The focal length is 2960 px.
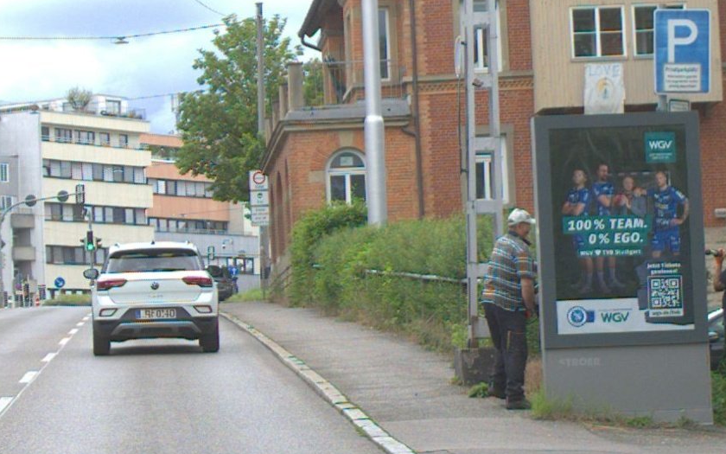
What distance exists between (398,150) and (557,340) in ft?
111

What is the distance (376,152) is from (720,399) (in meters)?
48.2

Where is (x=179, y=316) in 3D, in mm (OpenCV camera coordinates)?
(-2491, 1201, 40106)

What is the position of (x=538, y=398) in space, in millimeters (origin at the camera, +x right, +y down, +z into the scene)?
(1505, 1465, 25578)

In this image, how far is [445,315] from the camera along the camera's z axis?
40.5m

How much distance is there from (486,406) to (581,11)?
46.4 metres

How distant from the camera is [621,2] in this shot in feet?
236

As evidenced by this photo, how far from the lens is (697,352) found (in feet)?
82.0

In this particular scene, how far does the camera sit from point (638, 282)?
24939 millimetres

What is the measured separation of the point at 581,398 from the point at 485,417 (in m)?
0.86

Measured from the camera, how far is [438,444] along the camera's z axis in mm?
22101

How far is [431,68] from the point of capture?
241 feet

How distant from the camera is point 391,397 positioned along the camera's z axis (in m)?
28.2

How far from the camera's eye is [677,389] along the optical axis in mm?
24951

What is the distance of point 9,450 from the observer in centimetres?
2193

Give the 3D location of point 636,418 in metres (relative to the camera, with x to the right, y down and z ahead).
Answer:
(2.27, 1.59, 24.82)
